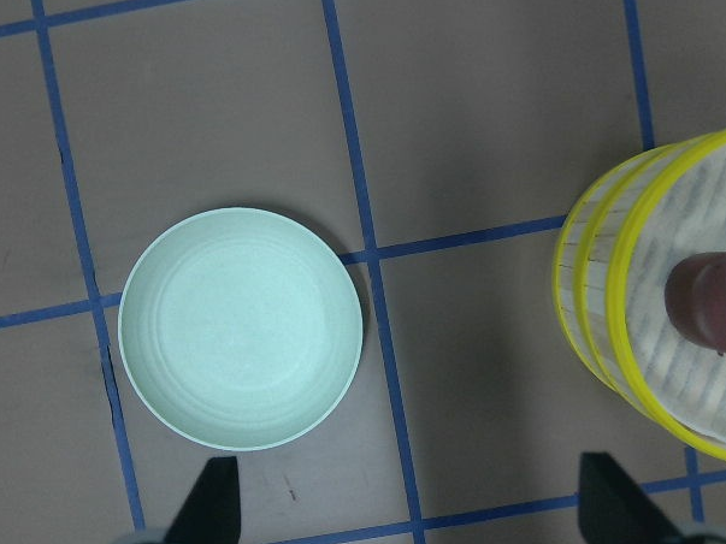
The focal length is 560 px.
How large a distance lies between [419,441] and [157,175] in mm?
322

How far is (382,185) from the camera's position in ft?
1.547

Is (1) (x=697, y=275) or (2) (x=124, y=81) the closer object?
(1) (x=697, y=275)

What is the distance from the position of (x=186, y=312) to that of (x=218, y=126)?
16.1 cm

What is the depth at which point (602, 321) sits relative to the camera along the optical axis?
1.211 ft

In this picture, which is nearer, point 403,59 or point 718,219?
point 718,219

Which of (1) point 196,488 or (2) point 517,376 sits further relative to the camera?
(2) point 517,376

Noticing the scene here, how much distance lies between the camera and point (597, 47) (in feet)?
1.507

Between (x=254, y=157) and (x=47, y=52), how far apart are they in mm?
199

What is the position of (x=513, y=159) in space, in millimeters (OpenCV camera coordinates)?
(127, -95, 467)

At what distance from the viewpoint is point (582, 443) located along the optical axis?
19.01 inches

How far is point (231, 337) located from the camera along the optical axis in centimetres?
48.1

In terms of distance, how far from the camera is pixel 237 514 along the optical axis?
149 mm

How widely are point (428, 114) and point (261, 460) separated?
0.331 m

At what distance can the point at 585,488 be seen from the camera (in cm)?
14.5

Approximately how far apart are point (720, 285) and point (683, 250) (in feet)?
0.138

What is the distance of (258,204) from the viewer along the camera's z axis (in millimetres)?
475

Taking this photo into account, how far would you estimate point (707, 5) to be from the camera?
1.492 ft

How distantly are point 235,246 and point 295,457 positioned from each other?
7.57 inches

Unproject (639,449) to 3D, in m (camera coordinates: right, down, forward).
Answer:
(0.239, 0.154, 0.482)

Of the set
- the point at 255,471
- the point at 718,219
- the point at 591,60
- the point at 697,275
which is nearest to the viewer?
the point at 697,275

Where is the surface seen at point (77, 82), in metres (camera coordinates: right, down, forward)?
(-0.243, -0.162, 0.472)

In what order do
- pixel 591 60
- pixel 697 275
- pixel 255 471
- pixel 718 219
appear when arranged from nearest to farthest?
pixel 697 275 < pixel 718 219 < pixel 591 60 < pixel 255 471
